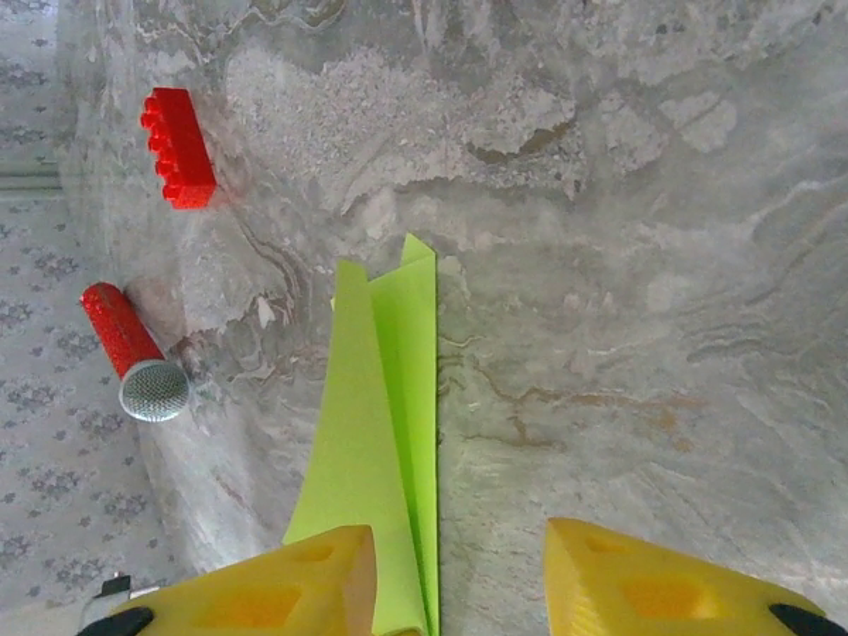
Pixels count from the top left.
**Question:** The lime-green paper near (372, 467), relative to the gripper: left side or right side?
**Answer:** left

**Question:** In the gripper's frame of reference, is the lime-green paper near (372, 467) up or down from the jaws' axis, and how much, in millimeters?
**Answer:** down by 60 millimeters

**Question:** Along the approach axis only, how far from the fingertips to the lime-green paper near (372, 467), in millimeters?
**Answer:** 98 millimeters

